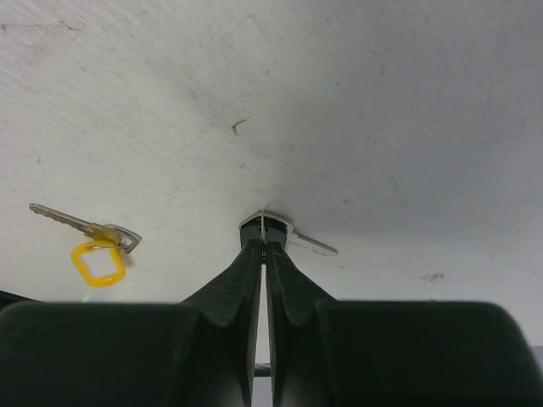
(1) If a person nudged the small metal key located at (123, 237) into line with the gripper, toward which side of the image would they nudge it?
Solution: Right.
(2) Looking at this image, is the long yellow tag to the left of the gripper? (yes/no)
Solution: Yes.
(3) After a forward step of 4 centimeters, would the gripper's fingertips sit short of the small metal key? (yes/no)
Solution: No.
